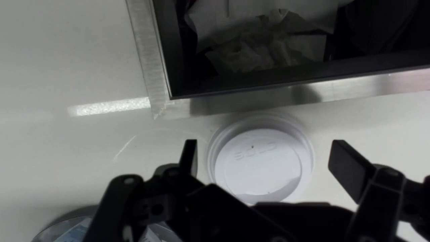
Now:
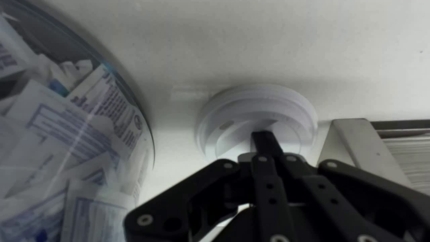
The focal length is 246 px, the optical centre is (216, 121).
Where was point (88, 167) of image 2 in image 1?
out of view
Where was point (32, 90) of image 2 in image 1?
out of view
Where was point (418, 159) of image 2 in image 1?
out of view
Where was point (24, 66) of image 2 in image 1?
out of view
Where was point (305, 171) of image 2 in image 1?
on the gripper
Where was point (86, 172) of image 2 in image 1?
out of view
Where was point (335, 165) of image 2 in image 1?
on the gripper
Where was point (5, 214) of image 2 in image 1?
out of view
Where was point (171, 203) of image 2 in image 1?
on the gripper
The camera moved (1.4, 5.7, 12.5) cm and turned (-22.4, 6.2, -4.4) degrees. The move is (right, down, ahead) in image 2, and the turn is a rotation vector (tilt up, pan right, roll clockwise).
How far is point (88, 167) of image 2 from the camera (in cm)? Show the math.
In image 1: out of view, so can't triangulate
Estimated depth ≈ 10.6 cm
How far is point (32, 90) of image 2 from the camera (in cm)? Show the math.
In image 1: out of view, so can't triangulate
Estimated depth ≈ 9.7 cm
